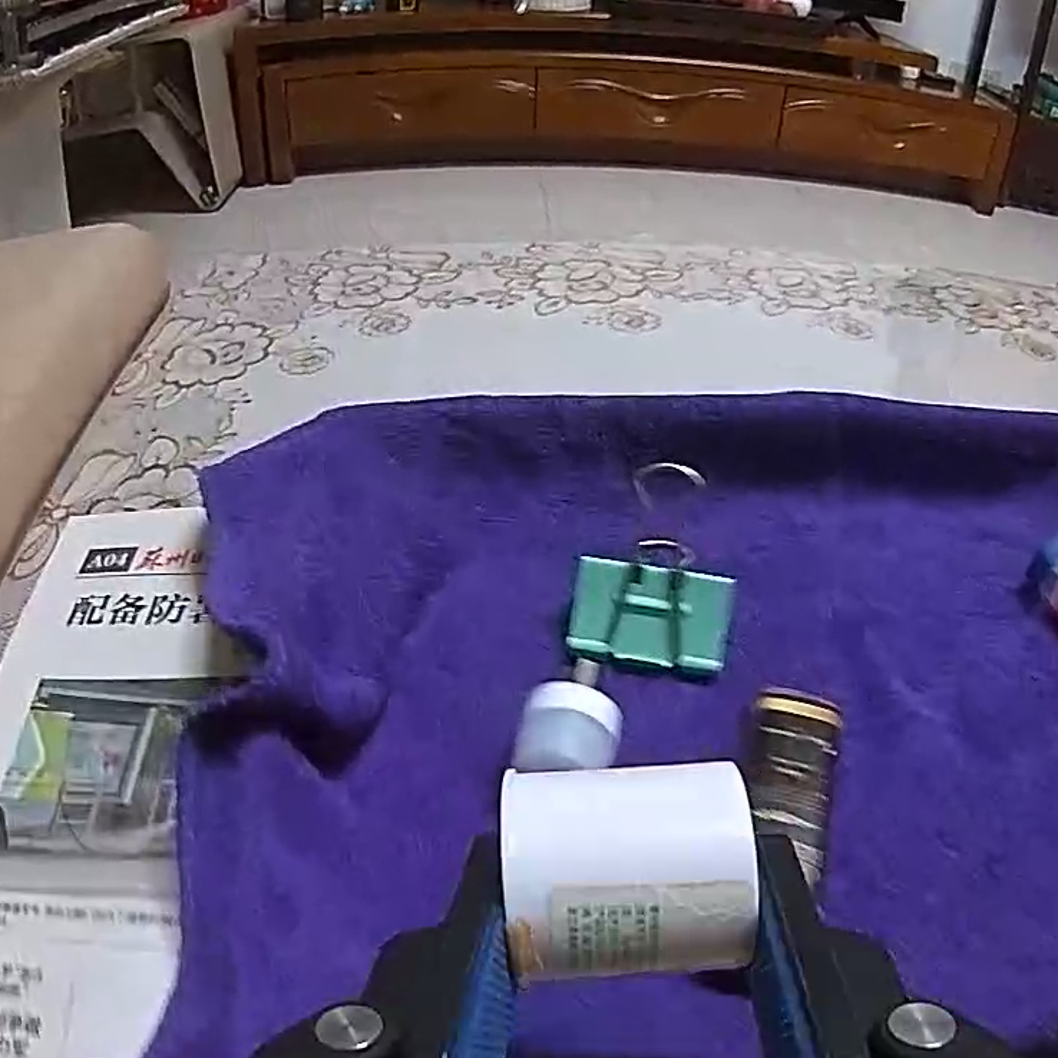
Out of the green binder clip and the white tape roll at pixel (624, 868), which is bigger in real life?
the green binder clip

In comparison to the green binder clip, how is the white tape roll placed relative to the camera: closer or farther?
closer

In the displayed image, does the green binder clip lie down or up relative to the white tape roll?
up

